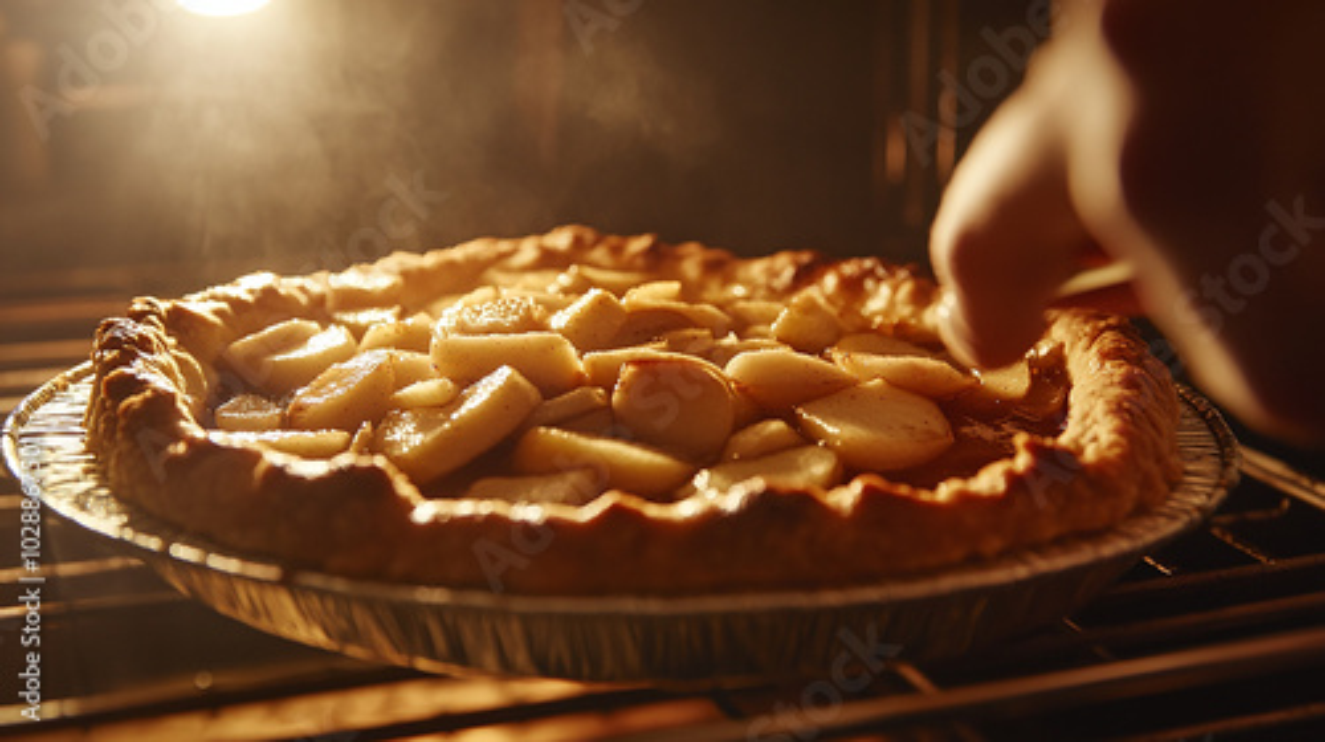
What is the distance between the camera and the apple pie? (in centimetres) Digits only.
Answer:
38.7
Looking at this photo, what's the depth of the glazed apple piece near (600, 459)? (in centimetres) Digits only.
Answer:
36.2
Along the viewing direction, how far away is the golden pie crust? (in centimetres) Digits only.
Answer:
32.0
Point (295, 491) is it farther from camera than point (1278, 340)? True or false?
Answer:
true
